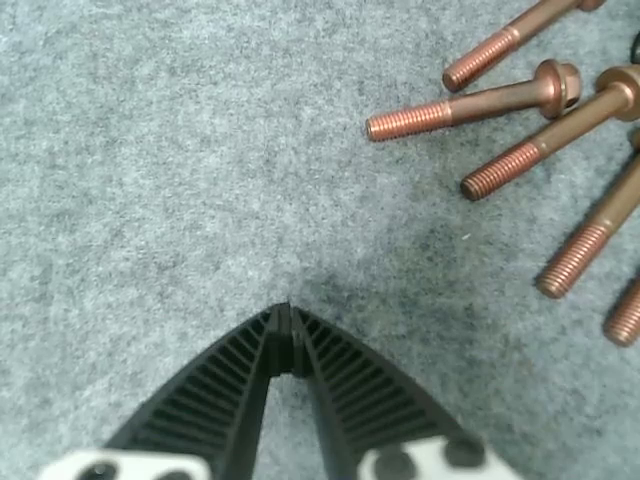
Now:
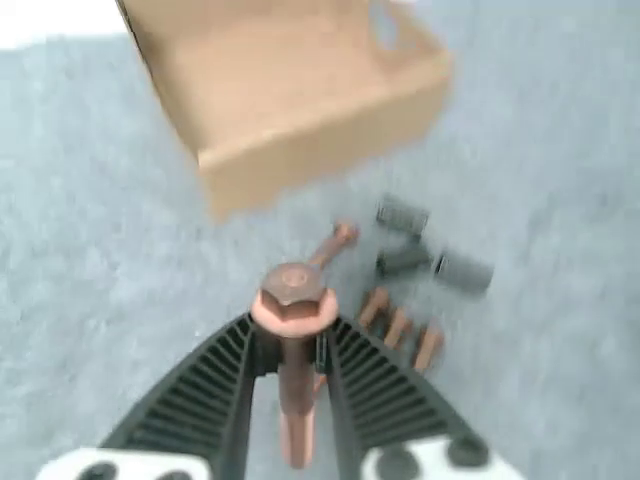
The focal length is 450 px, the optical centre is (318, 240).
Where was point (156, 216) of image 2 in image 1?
out of view
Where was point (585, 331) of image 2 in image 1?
out of view
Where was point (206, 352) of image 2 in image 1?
on the gripper
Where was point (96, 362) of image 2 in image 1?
[147, 129]
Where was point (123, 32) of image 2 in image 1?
out of view
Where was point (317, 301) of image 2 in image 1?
moved
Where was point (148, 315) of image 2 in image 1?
[231, 72]
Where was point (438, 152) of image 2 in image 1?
out of view
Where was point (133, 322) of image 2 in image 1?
[207, 79]
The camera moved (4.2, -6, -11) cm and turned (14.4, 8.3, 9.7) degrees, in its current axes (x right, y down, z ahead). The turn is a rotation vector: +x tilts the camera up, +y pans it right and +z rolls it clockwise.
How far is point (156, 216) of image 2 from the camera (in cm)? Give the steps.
Same point in image 1: out of view, so can't triangulate
Estimated depth ≈ 32.5 cm
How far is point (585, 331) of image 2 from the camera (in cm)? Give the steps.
Same point in image 1: out of view, so can't triangulate
Estimated depth ≈ 30.1 cm
